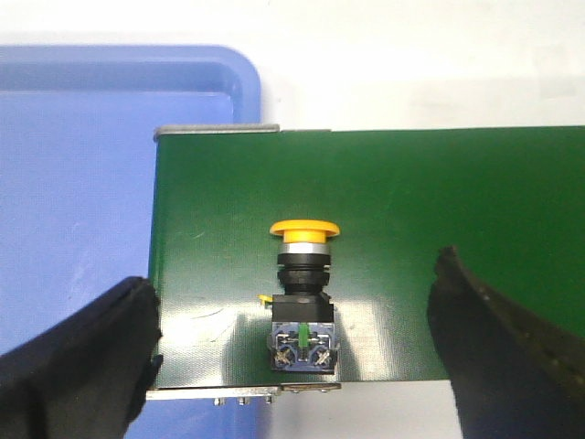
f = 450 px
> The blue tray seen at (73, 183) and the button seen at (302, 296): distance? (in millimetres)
213 mm
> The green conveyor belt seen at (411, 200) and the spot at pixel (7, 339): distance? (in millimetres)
288 mm
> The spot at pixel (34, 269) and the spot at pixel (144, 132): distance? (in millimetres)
127 mm
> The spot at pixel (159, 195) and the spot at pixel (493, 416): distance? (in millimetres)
223 mm
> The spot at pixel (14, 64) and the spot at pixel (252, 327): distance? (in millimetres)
261 mm
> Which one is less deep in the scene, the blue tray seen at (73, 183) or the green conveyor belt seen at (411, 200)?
the green conveyor belt
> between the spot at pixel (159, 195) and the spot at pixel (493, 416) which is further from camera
the spot at pixel (159, 195)
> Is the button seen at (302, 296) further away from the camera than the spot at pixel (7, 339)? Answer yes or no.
no
